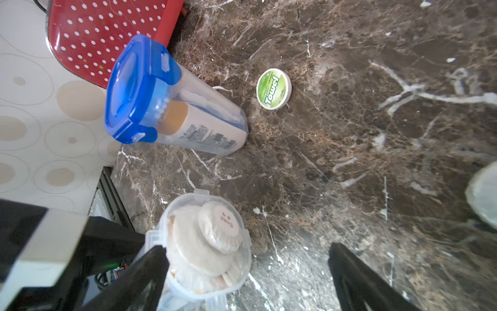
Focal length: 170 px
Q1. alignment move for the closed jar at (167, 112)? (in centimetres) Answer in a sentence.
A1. Jog 7.1 cm left and 5.1 cm up.

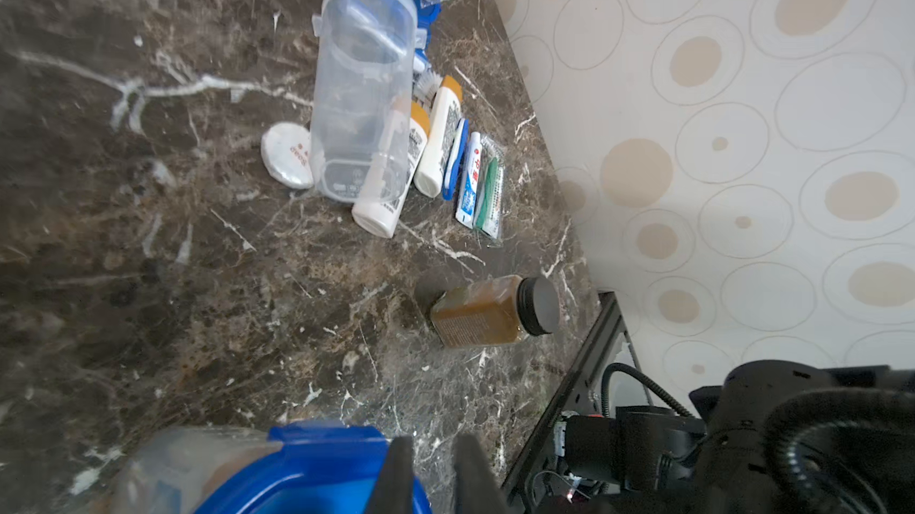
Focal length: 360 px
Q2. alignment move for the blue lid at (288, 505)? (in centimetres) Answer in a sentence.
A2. Jog 3.5 cm left and 0.2 cm down.

